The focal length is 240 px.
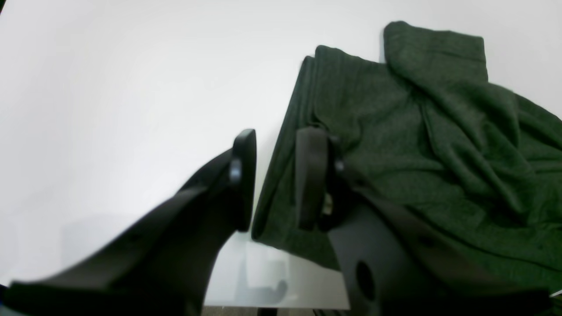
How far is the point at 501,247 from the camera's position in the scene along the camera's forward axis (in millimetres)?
191

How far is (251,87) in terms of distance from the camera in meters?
0.17

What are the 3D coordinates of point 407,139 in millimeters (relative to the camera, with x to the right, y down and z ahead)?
(97, -17, 189)

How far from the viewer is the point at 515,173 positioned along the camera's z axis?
0.642ft

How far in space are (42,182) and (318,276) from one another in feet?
0.65

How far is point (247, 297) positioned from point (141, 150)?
0.418 ft

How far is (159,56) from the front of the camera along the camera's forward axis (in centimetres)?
16.0

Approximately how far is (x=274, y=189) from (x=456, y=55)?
18.9cm

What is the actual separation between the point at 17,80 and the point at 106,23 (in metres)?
0.07

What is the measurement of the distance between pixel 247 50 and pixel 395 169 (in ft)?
0.45

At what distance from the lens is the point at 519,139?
0.20m

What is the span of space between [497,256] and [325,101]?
18.8 cm

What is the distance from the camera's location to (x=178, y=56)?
0.530 feet

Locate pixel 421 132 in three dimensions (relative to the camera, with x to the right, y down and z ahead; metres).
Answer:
(0.110, -0.022, 0.192)

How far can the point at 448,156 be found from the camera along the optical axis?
18.8cm

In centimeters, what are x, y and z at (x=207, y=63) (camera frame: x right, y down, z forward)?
(-5.4, -6.7, 16.5)

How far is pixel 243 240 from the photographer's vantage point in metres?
0.17

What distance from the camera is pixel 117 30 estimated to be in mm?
156
